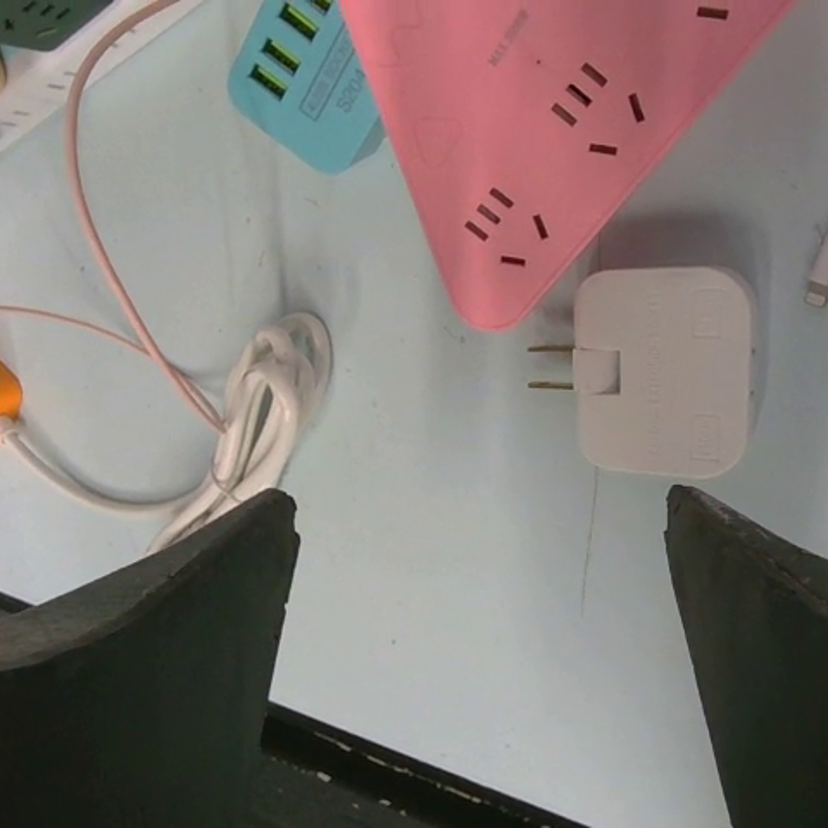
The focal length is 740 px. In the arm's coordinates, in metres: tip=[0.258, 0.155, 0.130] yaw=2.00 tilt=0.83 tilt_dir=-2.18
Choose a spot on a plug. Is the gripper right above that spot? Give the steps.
Plug: at (661, 383)
Going straight down, the gripper lands at: (636, 417)
Offset right in the picture ≈ 0.008 m
Offset up in the picture ≈ 0.012 m
Picture right, in the arm's axes = (cos(yaw), sin(yaw)) = (cos(2.00), sin(2.00)) = (-0.416, 0.909)
Picture up, in the arm's axes = (-sin(yaw), cos(yaw)) = (-0.909, -0.416)
Move = offset right · picture right + offset up · picture up = 0.008 · (-0.416, 0.909) + 0.012 · (-0.909, -0.416) = (-0.014, 0.002) m
Target = tip + move = (0.258, 0.155) + (-0.014, 0.002) = (0.244, 0.157) m
Distance to move = √((-0.014)² + 0.002²) = 0.014 m
Lined up (within 0.02 m)? 0.014 < 0.02, so yes
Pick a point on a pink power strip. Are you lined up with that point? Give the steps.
Pink power strip: at (539, 95)
Going straight down, the gripper lands at: (636, 417)
Offset right in the picture ≈ -0.020 m
Offset up in the picture ≈ 0.092 m
Picture right, in the arm's axes = (cos(yaw), sin(yaw)) = (cos(2.00), sin(2.00)) = (-0.416, 0.909)
Picture up, in the arm's axes = (-sin(yaw), cos(yaw)) = (-0.909, -0.416)
Move = offset right · picture right + offset up · picture up = -0.020 · (-0.416, 0.909) + 0.092 · (-0.909, -0.416) = (-0.075, -0.056) m
Target = tip + move = (0.258, 0.155) + (-0.075, -0.056) = (0.183, 0.099) m
Distance to move = √((-0.075)² + (-0.056)²) = 0.094 m
Lined up (within 0.02 m)? 0.094 ≥ 0.02, so no
